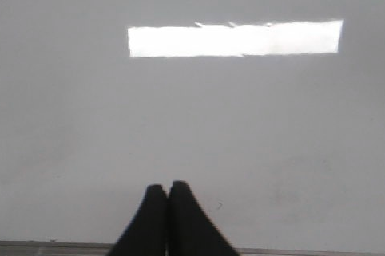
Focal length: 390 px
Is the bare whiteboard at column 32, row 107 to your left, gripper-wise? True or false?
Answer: true
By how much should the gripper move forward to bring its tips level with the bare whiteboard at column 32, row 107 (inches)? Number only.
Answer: 6.3
